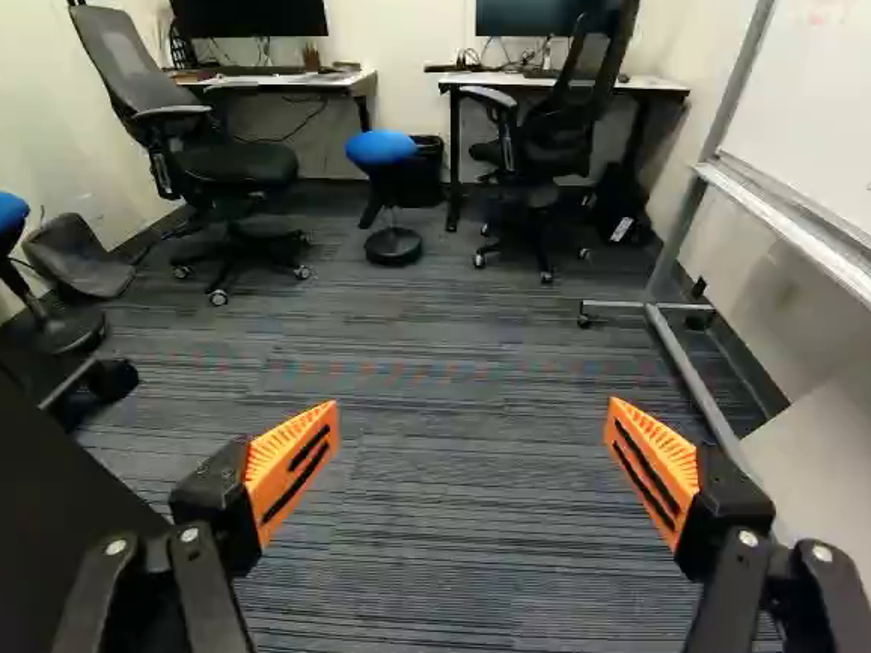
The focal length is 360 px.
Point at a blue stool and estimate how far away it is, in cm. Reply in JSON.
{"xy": [382, 154], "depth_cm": 156.2}
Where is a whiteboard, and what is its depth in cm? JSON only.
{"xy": [831, 121], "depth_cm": 72.8}
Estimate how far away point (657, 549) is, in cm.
90.9
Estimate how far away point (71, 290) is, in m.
1.577
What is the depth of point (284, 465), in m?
0.141
